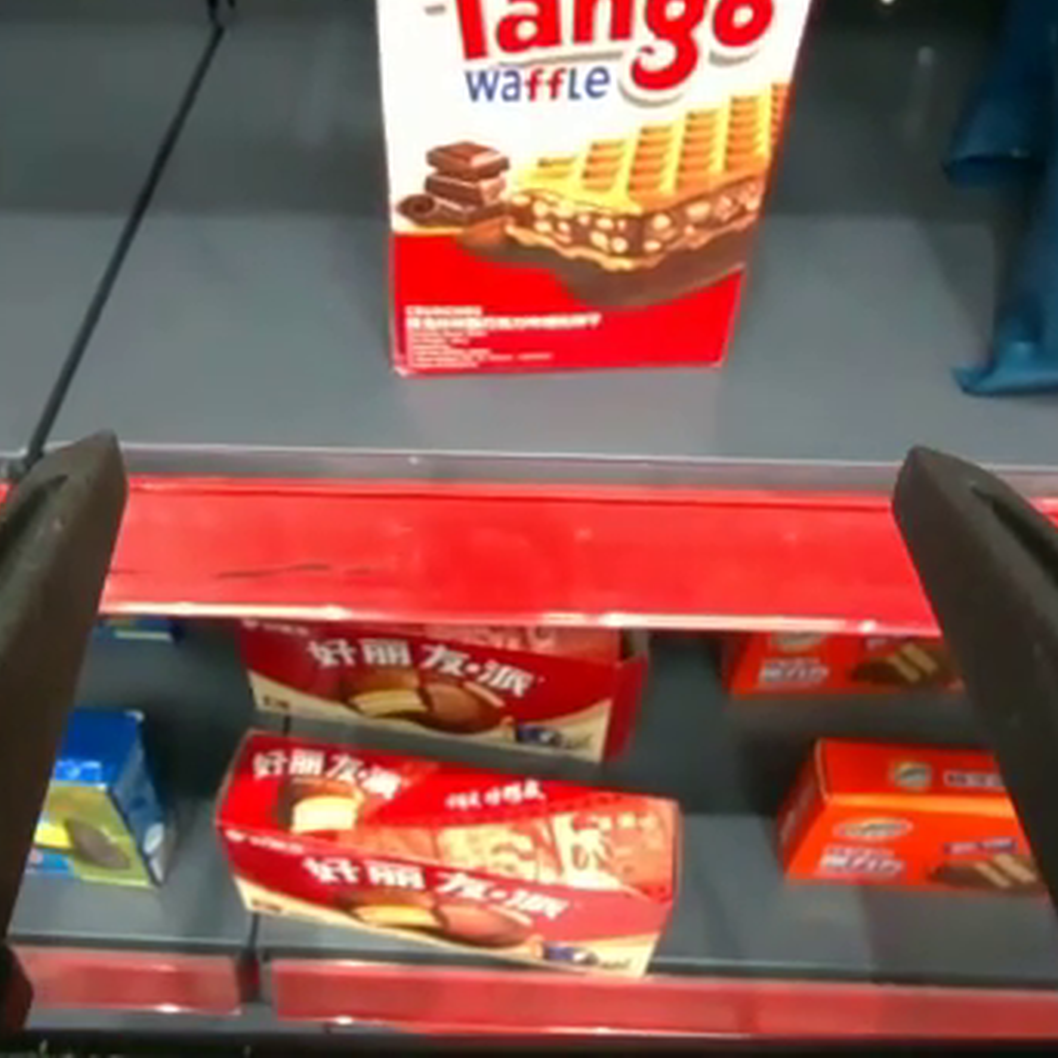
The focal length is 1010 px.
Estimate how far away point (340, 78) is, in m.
0.445
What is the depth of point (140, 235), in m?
0.364
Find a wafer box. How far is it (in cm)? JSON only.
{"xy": [584, 60], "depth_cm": 24.3}
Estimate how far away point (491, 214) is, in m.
0.274
